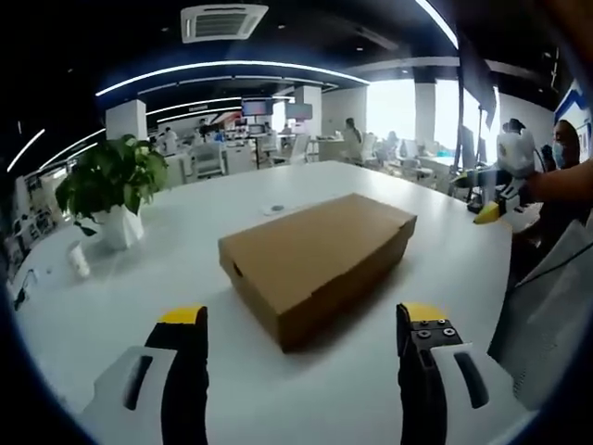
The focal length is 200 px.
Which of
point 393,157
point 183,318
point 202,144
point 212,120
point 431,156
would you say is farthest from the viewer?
point 212,120

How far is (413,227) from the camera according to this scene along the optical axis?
0.32 meters

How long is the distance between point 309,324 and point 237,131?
250.83 inches

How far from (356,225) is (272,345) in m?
0.20

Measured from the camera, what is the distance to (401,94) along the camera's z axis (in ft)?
12.89

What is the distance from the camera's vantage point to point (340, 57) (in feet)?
10.97

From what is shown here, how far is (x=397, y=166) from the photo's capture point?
156.11 inches

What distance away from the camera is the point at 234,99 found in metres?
5.43

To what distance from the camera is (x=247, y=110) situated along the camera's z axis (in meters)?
2.82

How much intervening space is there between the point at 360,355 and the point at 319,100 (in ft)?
22.88

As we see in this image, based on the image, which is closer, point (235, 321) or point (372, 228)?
point (235, 321)

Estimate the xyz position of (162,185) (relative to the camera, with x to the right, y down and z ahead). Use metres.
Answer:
(-0.415, -0.103, 0.461)

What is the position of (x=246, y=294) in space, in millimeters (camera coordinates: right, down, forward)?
(-67, 87, 215)

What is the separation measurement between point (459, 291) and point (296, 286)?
299mm

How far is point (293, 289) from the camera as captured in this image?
0.18 m

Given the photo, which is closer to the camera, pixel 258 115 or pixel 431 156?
pixel 258 115

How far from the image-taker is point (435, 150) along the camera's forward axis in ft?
11.28

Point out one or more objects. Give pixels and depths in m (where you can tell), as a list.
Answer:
- white table [167, 269]: 0.319 m
- potted green plant [107, 190]
- brown cardboard shoe box [314, 259]: 0.218 m
